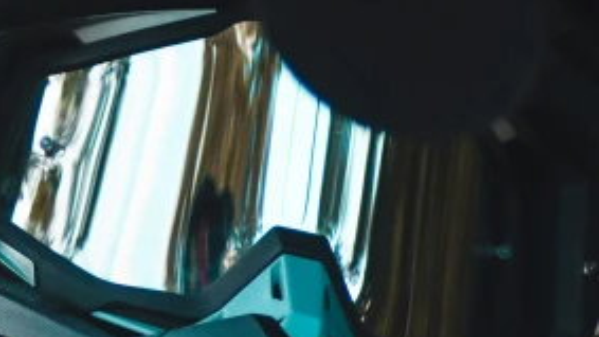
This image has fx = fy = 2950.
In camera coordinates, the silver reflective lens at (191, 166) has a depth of 992 mm.
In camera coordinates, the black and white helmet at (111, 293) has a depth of 992 mm.
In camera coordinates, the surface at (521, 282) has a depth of 1042 mm.
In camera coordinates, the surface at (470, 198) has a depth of 1027 mm.
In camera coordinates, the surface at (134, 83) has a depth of 1001 mm.
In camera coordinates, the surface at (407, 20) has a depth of 761 mm.
